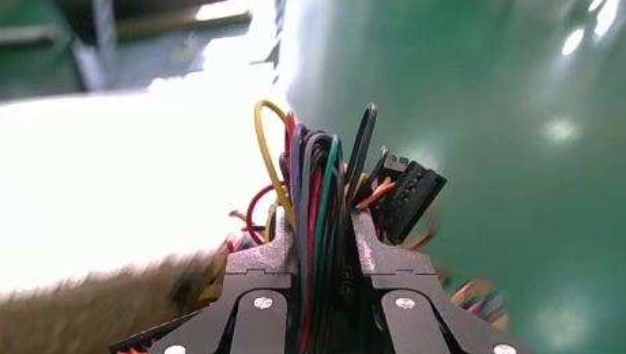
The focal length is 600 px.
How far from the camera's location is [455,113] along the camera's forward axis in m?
2.15

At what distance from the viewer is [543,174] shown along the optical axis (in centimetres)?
193.9

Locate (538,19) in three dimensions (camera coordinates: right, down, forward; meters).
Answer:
(1.033, -0.719, 2.836)

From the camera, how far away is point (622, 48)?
8.915 feet

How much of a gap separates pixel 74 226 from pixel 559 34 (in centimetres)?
252.8

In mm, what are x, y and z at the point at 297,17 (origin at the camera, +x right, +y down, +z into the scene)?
(-71, -674, 2572)

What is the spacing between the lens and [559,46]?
104.24 inches

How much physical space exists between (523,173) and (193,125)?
129.5 cm

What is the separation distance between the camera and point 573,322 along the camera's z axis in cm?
148.5

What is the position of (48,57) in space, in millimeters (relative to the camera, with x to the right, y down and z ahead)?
(-955, -427, 2121)

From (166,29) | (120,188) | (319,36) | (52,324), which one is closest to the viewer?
(52,324)

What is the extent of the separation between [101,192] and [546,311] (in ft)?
3.81

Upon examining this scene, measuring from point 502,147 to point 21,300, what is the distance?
188.4cm

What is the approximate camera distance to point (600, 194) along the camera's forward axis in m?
1.90

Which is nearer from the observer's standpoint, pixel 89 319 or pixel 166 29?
pixel 89 319

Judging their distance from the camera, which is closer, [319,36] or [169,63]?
[169,63]

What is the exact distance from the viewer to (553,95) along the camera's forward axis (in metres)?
2.33

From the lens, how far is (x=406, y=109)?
6.992ft

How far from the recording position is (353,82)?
2231mm

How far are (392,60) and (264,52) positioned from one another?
797mm

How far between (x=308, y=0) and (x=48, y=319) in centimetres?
253.2

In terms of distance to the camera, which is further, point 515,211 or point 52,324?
point 515,211

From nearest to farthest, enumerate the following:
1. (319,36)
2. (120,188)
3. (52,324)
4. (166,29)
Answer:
(52,324)
(120,188)
(166,29)
(319,36)
